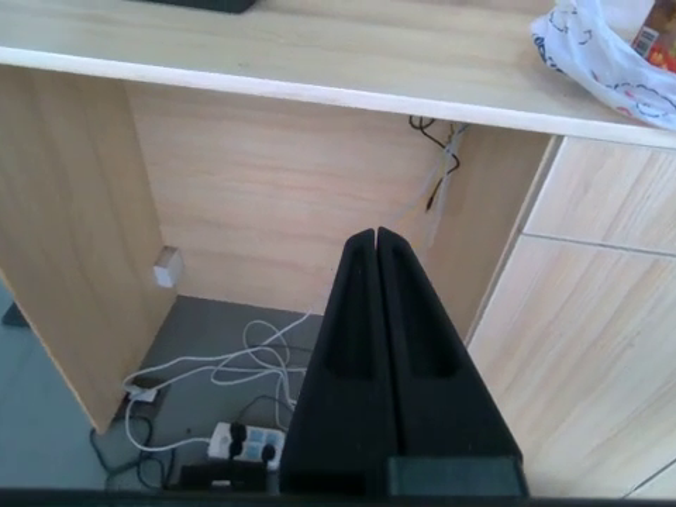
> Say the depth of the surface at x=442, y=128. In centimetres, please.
~95.5 centimetres
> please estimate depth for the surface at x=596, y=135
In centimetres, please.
~45.7 centimetres
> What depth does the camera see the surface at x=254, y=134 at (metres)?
~1.043 metres
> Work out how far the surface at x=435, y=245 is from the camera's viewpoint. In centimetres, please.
~109.8 centimetres
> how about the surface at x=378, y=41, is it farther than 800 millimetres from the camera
nope
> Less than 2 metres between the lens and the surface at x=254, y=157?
yep
